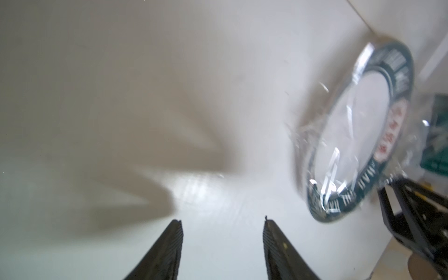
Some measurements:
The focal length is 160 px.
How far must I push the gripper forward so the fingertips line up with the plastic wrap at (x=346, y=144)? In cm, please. 8.9 cm
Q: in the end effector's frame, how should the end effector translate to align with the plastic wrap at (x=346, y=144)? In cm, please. right 13.5 cm / up 0.6 cm
